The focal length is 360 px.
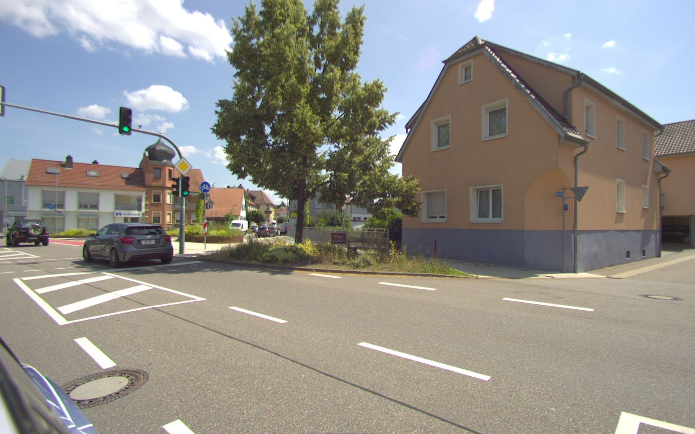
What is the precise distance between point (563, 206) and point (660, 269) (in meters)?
5.71

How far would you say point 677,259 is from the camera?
1863 centimetres

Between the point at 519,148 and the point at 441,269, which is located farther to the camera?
the point at 519,148

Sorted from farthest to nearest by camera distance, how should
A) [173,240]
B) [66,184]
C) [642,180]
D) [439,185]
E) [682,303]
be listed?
[66,184] > [642,180] > [439,185] > [173,240] > [682,303]

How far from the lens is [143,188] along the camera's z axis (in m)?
49.3

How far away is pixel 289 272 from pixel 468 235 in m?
8.25

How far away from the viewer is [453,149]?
16.0 meters

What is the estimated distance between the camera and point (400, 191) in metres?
13.5

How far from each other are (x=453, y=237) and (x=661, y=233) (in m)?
13.2

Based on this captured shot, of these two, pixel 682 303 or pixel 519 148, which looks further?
pixel 519 148

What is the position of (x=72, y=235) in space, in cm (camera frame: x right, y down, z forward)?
(-2821, 198, 3777)

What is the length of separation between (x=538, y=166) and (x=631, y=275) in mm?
5275

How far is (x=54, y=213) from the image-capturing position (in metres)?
43.9

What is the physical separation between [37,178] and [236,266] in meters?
45.7

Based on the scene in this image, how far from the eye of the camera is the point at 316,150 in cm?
1290

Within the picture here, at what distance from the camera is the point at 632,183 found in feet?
56.0

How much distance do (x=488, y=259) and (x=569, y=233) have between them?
118 inches

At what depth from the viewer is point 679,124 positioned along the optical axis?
29791mm

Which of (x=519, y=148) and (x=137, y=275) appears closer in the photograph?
(x=137, y=275)

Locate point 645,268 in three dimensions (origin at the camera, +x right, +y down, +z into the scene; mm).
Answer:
(12645, 2142, 15074)

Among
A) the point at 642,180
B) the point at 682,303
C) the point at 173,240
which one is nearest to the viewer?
the point at 682,303

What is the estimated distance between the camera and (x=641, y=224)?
58.3 ft

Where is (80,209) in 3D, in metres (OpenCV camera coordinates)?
(-32.72, -0.77, 45.09)
